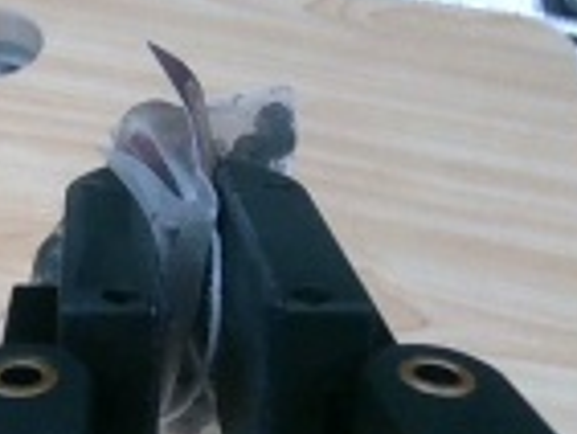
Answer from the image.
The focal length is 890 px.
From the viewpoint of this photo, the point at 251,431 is 8 centimetres away.
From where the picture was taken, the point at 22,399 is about 7 centimetres away.
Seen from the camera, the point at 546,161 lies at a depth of 37 centimetres.
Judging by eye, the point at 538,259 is 33 centimetres from the camera.
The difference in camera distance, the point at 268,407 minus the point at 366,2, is -34 centimetres.
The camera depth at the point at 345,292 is 8 centimetres.
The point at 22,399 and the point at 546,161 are 32 centimetres apart.
